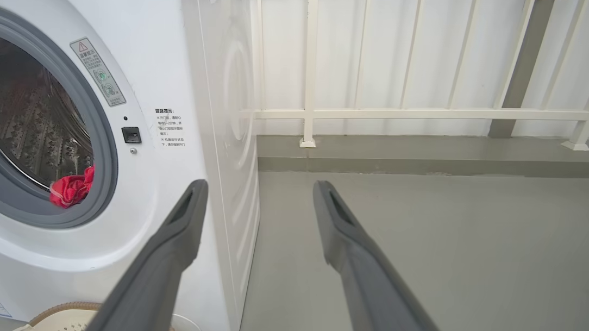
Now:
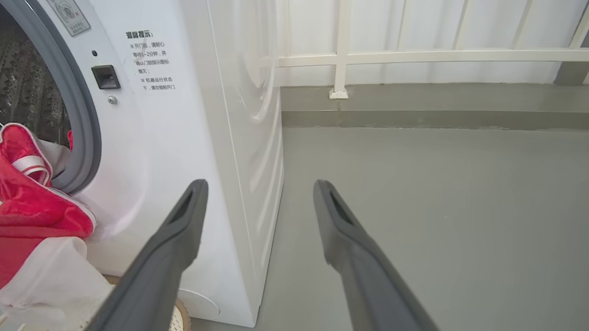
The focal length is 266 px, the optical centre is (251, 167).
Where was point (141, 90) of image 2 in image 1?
[160, 145]
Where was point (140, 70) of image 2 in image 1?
[161, 133]
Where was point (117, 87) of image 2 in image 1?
[139, 142]
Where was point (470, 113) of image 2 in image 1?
[417, 161]
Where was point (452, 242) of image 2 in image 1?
[405, 271]
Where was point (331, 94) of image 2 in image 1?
[301, 143]
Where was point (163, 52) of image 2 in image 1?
[179, 122]
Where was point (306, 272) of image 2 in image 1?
[280, 301]
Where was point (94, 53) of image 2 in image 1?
[125, 118]
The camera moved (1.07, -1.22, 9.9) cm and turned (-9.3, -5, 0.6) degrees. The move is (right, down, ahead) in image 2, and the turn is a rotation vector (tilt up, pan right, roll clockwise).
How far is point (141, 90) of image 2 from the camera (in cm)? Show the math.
Same point in image 1: (160, 145)
Lens distortion: small
With the camera's turn undone = (160, 145) rotated by (9.3, 5, -0.6) degrees = (183, 103)
Shift in x = 183 - 141 = 42 px
Pixels from centre = 183 - 251 = -68 px
Depth = (focal length · move right - pixels from centre · move ahead) / shift = (266 · 1.07 - (-68) · 9.9) / 42 = (284.62 - (-673.2)) / 42 = 957.82 / 42 = 22.8 cm
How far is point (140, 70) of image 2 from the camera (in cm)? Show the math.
Same point in image 1: (161, 133)
Lens distortion: small
With the camera's turn undone = (161, 133) rotated by (9.3, 5, -0.6) degrees = (183, 90)
Shift in x = 183 - 140 = 43 px
Pixels from centre = 183 - 251 = -68 px
Depth = (focal length · move right - pixels from centre · move ahead) / shift = (266 · 1.07 - (-68) · 9.9) / 43 = (284.62 - (-673.2)) / 43 = 957.82 / 43 = 22.3 cm
